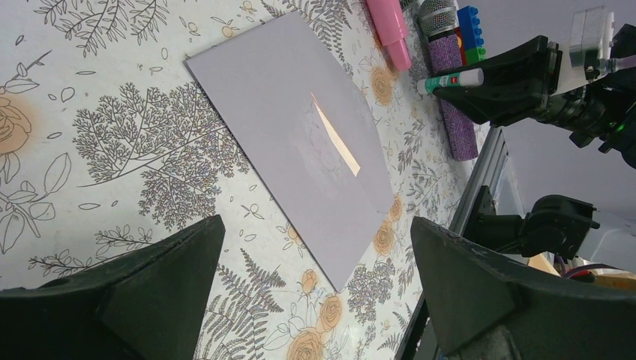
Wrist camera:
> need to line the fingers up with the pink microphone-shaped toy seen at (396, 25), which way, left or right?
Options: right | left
right
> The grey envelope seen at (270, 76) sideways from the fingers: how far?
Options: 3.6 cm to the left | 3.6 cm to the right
3.6 cm to the left
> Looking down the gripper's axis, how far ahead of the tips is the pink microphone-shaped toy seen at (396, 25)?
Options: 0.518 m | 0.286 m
0.286 m
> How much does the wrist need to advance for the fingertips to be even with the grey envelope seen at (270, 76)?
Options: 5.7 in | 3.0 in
5.7 in
